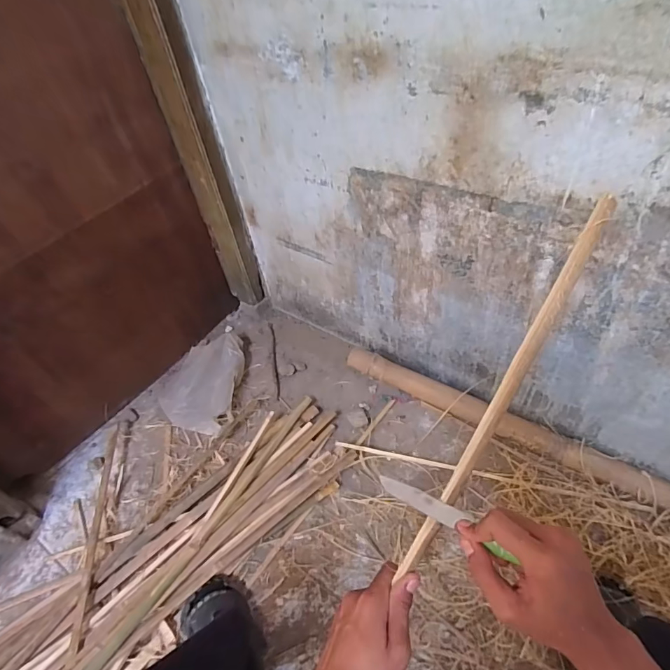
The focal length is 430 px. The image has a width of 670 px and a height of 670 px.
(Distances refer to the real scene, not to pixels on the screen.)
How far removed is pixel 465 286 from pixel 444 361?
278 mm

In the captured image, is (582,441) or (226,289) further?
(226,289)

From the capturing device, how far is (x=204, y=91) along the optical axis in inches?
42.04

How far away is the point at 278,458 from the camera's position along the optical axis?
1.10 metres

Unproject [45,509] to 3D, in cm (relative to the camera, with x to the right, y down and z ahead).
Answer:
(-76.2, 46.3, 115.9)

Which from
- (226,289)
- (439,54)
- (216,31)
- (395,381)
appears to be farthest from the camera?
(226,289)

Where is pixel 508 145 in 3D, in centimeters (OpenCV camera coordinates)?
(28.4, -30.5, 71.2)

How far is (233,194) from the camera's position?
125.4 centimetres

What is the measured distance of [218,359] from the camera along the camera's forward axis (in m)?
1.34

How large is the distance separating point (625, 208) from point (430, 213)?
344 mm

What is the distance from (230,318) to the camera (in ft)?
5.11

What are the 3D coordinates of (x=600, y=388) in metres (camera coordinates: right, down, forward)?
(0.572, 0.118, 0.898)

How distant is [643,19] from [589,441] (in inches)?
32.86

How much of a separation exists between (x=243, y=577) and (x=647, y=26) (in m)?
1.16

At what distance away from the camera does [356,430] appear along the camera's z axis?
3.796 feet

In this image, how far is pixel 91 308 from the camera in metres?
1.14

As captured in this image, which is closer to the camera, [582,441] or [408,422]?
[582,441]

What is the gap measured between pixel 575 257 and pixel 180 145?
3.473 ft

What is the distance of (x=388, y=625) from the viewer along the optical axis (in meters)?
0.36

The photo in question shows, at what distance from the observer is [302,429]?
1.15m

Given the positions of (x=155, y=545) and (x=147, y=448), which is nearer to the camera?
(x=155, y=545)

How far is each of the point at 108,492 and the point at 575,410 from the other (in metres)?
1.18

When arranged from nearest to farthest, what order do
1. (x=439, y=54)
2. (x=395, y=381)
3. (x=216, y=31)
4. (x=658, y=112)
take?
(x=658, y=112), (x=439, y=54), (x=216, y=31), (x=395, y=381)
